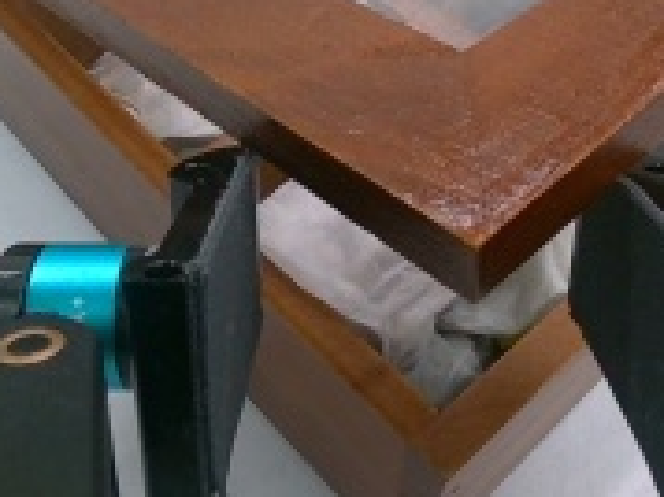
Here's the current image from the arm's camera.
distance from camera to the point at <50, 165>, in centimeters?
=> 20 centimeters
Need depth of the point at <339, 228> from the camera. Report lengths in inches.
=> 5 inches
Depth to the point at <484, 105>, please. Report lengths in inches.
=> 3 inches
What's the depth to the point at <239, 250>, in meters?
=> 0.09 meters
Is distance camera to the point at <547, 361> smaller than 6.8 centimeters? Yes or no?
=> No
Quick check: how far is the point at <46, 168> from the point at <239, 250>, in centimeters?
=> 13 centimeters
